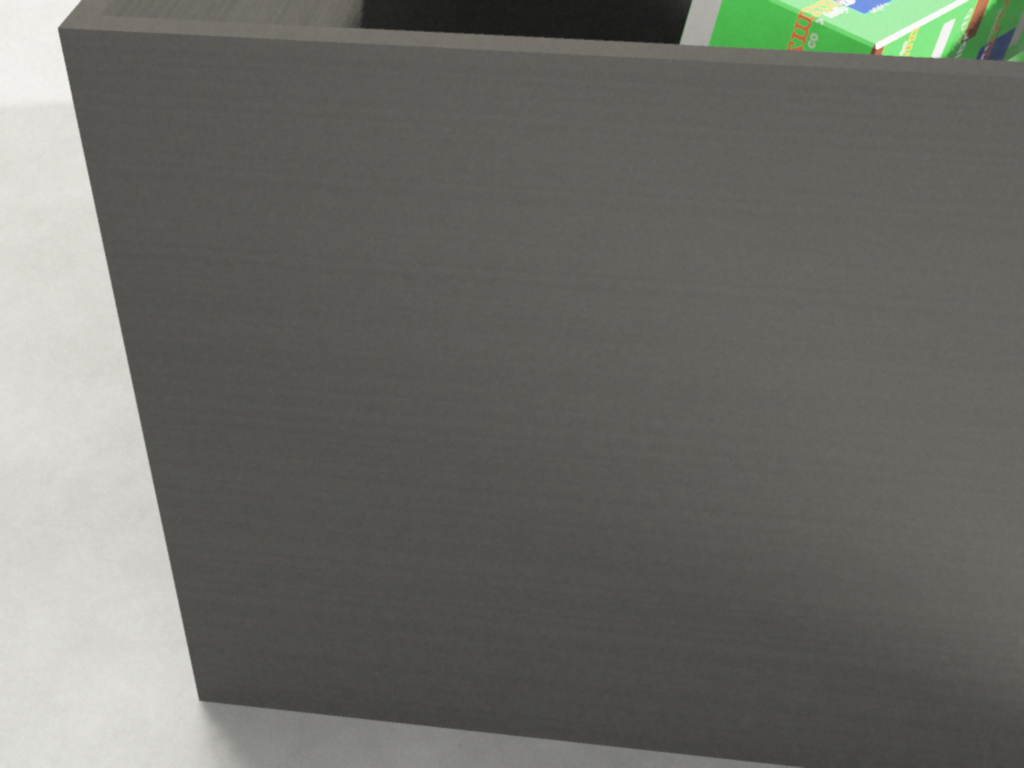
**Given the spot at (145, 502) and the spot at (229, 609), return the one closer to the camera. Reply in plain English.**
Of the spot at (145, 502) and the spot at (229, 609), the lower depth value goes to the spot at (229, 609).

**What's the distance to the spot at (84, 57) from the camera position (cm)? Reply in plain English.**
The distance from the camera to the spot at (84, 57) is 35.8cm.

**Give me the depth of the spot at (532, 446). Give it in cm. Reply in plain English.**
The distance between the lens and the spot at (532, 446) is 40.7cm.

